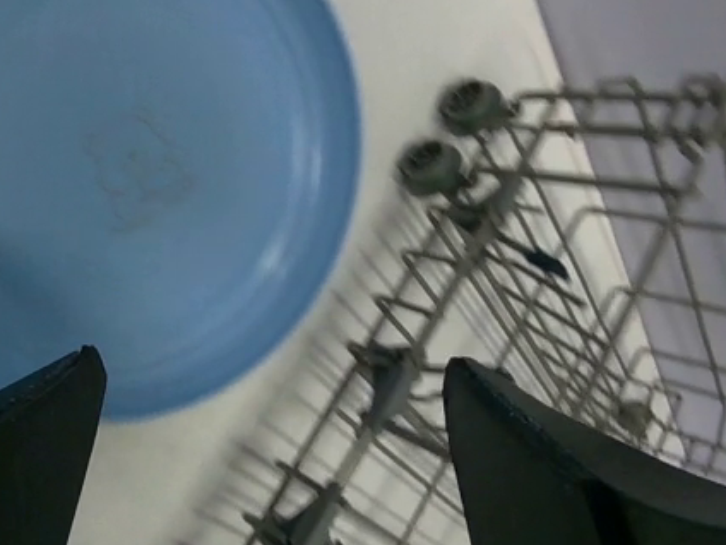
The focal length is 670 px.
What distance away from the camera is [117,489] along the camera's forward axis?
0.300m

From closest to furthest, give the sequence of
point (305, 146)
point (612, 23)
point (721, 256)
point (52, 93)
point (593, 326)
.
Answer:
point (52, 93), point (305, 146), point (612, 23), point (721, 256), point (593, 326)

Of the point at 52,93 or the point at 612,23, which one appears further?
the point at 612,23

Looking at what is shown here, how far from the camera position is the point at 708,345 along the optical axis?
602 mm

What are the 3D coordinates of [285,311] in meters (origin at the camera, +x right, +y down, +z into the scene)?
(-0.038, 0.018, 0.319)

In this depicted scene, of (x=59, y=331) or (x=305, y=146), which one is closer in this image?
(x=59, y=331)

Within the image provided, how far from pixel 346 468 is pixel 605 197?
35.0 centimetres

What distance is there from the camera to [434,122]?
1.316 ft

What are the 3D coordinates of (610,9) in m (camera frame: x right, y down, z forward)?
(0.151, -0.161, 0.429)

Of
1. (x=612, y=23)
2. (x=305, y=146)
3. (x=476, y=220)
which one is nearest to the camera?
(x=305, y=146)

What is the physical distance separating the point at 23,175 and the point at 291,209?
0.127m

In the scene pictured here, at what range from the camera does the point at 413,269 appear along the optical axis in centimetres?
40.3

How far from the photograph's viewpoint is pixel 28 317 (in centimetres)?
23.9

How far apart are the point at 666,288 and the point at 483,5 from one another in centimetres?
31.2

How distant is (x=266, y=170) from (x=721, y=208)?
13.66 inches

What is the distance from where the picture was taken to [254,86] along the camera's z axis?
11.62 inches

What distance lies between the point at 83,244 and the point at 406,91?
20.3 centimetres

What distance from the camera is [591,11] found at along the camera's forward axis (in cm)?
43.7

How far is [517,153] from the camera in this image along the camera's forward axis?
17.60 inches

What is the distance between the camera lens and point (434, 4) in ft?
1.241

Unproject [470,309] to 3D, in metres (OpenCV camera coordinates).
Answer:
(0.071, 0.025, 0.462)

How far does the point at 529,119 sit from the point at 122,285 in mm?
300

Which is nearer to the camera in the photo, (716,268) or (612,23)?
(612,23)
